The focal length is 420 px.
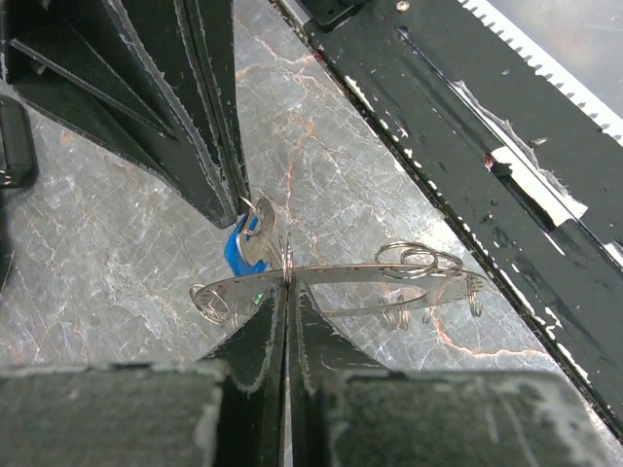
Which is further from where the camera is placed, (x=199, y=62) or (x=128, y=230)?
(x=128, y=230)

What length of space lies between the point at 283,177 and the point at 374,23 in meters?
0.160

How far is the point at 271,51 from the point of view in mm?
404

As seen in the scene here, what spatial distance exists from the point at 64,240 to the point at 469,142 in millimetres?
387

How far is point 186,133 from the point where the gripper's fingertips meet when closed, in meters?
0.064

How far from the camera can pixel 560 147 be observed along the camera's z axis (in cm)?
30.1

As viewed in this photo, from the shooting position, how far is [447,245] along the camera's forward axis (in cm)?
30.7

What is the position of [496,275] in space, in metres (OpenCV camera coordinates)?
(0.126, 0.029, 0.292)

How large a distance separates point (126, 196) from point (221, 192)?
0.316m

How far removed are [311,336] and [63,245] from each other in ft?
1.328

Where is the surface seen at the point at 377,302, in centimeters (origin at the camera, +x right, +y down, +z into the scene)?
(4.8, 5.0, 30.9)

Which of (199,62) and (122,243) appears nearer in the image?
(199,62)

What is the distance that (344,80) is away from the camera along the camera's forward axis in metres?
0.372

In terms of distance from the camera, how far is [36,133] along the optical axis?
472 mm

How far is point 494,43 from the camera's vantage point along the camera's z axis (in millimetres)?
337

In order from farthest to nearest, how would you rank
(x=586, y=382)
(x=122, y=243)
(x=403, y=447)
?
1. (x=122, y=243)
2. (x=586, y=382)
3. (x=403, y=447)

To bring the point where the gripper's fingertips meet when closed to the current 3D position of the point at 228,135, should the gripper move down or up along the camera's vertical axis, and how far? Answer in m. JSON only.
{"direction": "up", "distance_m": 0.048}

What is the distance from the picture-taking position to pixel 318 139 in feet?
1.186

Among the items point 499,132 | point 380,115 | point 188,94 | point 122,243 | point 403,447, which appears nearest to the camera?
point 403,447

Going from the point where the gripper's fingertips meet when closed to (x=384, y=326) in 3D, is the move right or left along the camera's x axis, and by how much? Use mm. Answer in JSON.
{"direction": "right", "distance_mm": 61}

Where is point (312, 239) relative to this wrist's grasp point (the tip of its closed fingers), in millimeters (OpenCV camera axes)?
(9, -14, 188)

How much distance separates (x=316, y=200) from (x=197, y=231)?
0.366ft

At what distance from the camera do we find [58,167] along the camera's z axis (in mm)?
445

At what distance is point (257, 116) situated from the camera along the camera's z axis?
1.270 ft

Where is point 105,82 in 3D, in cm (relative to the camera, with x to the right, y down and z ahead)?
(-5.6, -4.1, 11.2)

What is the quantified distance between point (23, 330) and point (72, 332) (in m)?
0.062

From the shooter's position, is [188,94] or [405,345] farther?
[405,345]
